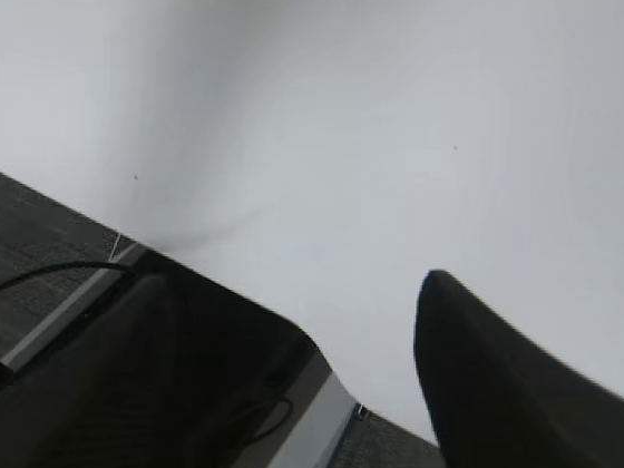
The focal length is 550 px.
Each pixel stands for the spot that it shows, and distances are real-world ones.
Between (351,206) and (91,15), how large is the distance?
18.0 cm

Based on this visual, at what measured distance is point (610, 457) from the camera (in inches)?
2.40

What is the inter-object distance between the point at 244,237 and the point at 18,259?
3.724 ft

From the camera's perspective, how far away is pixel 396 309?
277mm

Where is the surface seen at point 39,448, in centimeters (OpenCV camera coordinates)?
(-3.1, 2.4, 6.4)

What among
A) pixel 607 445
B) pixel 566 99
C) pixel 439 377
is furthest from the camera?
pixel 566 99

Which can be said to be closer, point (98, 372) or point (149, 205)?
point (98, 372)

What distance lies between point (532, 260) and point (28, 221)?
3.967ft

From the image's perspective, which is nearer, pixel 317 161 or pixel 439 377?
pixel 439 377

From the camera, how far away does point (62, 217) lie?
1.191 m

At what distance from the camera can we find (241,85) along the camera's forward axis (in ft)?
0.918

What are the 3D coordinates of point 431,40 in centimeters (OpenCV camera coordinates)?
(5.6, -9.0, 25.3)

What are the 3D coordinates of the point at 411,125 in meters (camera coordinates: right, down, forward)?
(0.048, -0.052, 0.261)

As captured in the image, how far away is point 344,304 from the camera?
0.283m

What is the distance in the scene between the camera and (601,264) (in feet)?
0.821

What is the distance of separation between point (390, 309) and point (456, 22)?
0.140 metres

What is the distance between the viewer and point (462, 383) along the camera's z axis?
0.096m

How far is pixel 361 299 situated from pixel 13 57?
24.5 centimetres

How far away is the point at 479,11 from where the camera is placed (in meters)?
0.246

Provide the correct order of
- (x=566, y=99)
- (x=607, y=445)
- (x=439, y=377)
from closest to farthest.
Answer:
(x=607, y=445), (x=439, y=377), (x=566, y=99)

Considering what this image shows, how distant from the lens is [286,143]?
278mm

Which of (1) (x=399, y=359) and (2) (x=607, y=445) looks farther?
(1) (x=399, y=359)

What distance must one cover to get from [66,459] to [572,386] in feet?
0.221
